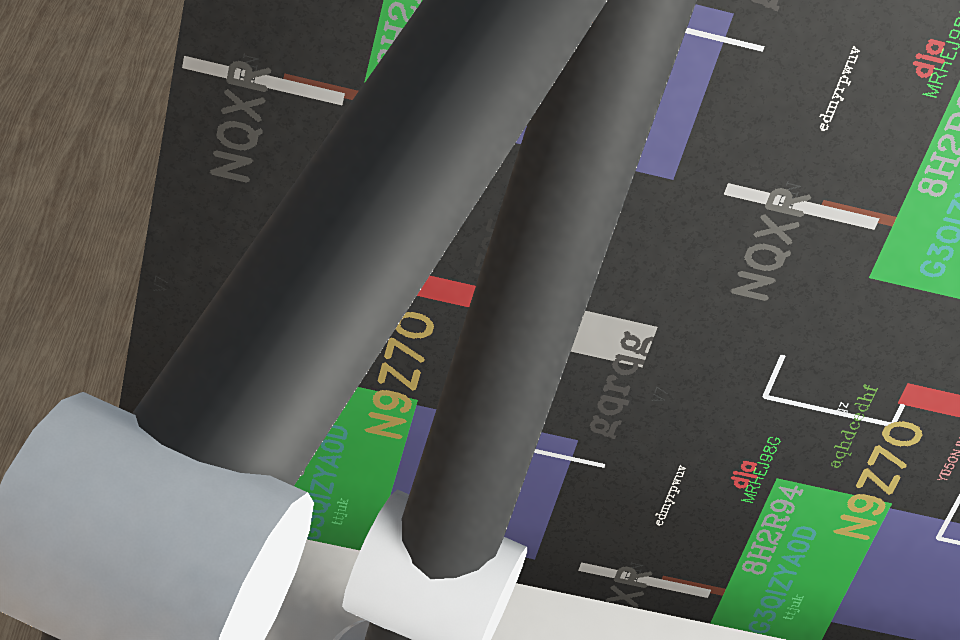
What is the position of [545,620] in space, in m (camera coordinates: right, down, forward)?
(0.041, 0.187, 1.172)

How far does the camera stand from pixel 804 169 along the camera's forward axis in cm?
111.5

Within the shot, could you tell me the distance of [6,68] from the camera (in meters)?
3.066

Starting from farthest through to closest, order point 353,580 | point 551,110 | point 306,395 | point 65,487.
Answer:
point 353,580 → point 551,110 → point 306,395 → point 65,487

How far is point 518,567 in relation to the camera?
3.337 feet

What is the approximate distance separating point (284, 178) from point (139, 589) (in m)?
0.625

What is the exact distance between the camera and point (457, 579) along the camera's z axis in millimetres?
981

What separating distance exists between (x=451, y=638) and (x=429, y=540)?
0.182 feet

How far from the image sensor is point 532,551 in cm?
131.7

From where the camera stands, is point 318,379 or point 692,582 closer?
point 318,379

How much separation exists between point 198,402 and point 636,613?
2.219 ft

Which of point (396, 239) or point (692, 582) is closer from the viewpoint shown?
point (396, 239)

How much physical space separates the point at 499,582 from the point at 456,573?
0.076ft

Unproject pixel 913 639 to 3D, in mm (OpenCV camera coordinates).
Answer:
(311, 229, 1350)

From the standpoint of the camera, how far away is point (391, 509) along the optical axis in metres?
1.000

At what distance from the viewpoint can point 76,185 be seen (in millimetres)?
2866

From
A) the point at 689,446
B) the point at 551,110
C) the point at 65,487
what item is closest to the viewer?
the point at 65,487

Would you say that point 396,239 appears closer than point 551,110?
Yes

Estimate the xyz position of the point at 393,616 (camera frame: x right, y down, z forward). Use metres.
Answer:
(-0.046, 0.157, 0.993)

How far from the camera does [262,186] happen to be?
114.2 cm

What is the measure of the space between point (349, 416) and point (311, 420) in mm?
673

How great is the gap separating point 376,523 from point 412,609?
4.9 centimetres

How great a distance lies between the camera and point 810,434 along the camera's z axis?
1.239 metres
